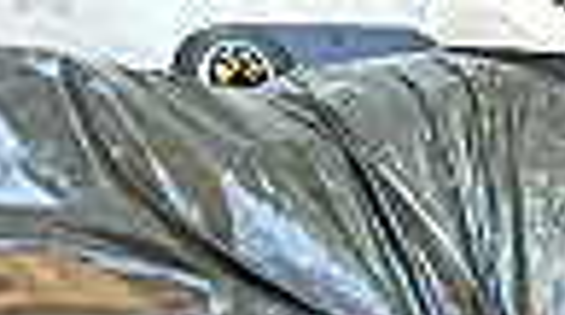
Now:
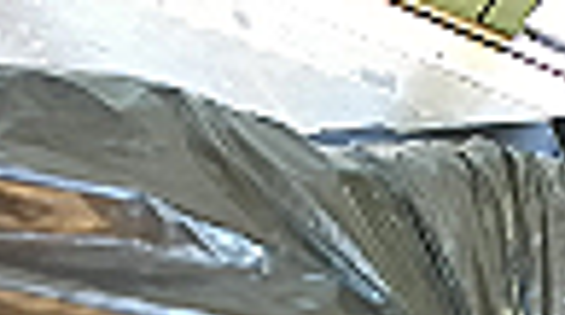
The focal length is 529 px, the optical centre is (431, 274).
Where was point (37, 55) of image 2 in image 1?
out of view
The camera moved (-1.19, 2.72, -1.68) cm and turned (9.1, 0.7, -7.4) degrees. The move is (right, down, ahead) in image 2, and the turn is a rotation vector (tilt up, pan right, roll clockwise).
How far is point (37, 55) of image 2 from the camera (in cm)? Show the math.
Match in image 1: out of view, so can't triangulate
Depth ≈ 69.4 cm
